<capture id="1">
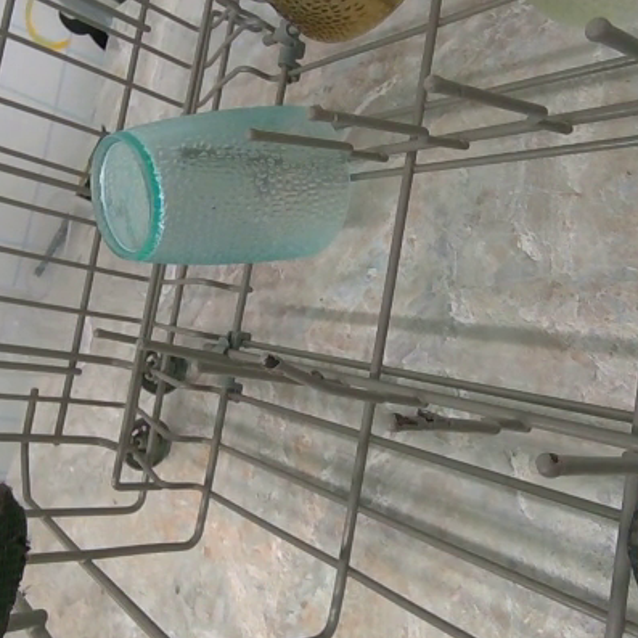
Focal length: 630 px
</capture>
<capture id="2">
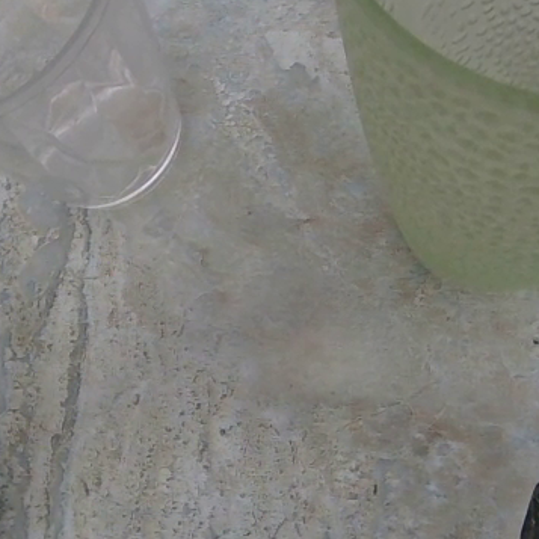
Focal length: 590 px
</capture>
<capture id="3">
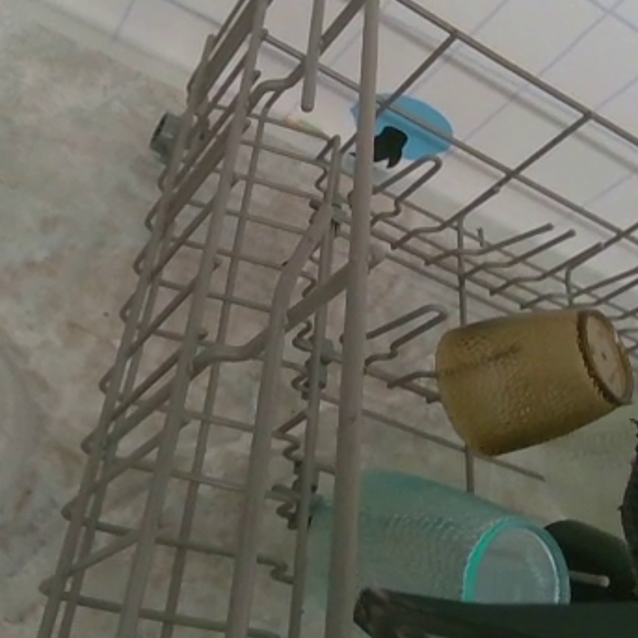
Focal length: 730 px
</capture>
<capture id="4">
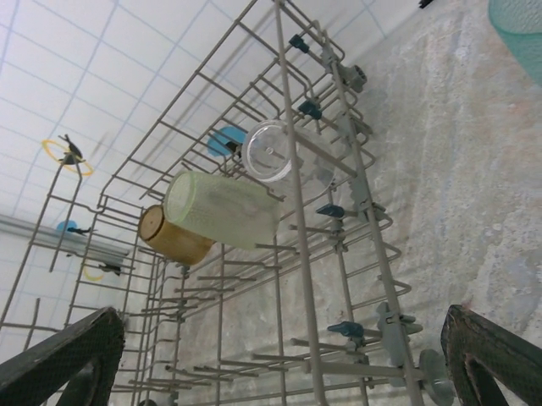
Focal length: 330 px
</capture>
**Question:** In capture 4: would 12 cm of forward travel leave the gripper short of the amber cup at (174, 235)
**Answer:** Yes

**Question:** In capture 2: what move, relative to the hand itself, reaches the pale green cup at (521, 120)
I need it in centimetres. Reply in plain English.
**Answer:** Move the gripper 3.2 cm to the right, 6.2 cm up and 0.1 cm back.

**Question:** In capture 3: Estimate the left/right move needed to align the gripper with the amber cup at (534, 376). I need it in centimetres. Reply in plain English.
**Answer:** It comes to 12.9 cm to the right.

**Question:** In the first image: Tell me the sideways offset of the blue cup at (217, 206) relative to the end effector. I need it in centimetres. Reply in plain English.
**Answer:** Looks like 4.2 cm to the left.

